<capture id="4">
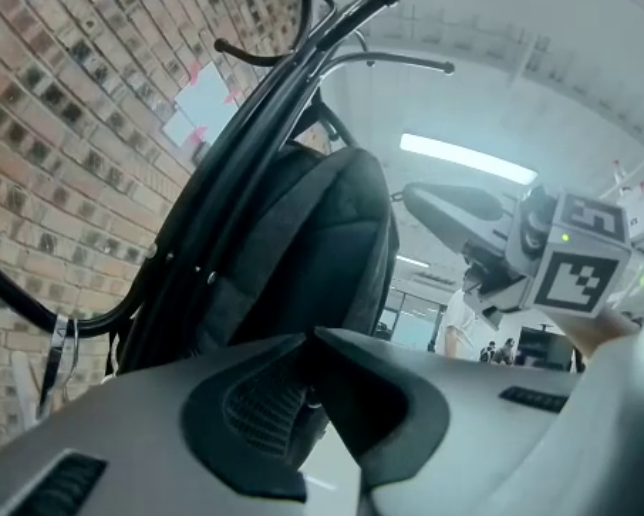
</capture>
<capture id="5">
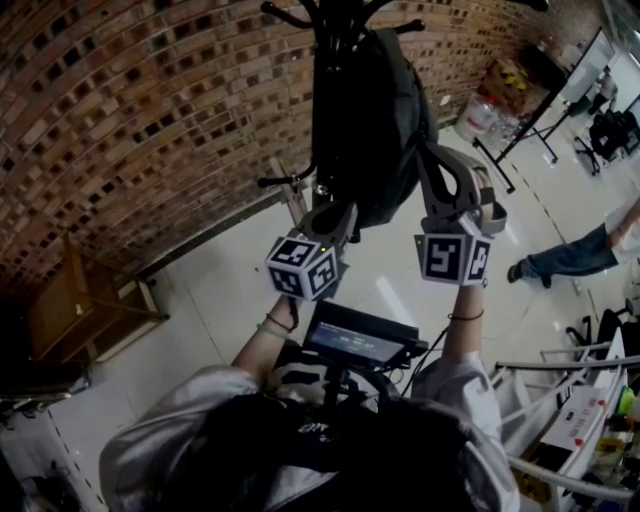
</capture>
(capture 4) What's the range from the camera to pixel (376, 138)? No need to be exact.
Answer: Around 205 cm.
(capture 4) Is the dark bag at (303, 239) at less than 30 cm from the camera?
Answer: yes
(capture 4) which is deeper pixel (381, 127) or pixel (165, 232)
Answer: Pixel (381, 127) is further away.
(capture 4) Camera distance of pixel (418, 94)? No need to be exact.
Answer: That's 139 cm.
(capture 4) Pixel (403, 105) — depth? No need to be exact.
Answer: I'd say 156 cm.
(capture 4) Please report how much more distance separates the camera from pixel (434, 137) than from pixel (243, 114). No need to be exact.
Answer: by 125 cm
